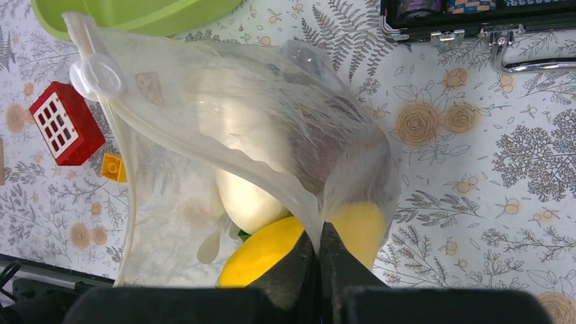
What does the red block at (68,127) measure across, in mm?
70
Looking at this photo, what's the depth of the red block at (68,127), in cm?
44.0
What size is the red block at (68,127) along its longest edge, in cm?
10.6
